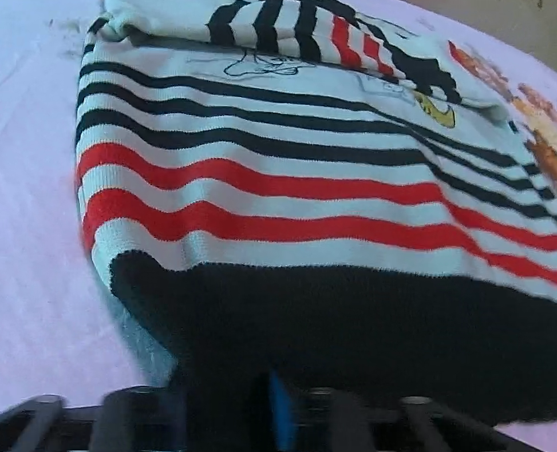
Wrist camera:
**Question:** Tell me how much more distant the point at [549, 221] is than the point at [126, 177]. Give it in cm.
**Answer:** 14.2

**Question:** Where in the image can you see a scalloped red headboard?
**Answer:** No scalloped red headboard in view

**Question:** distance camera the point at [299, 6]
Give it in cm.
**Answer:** 42.3

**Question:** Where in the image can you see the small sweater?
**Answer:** [289, 194]

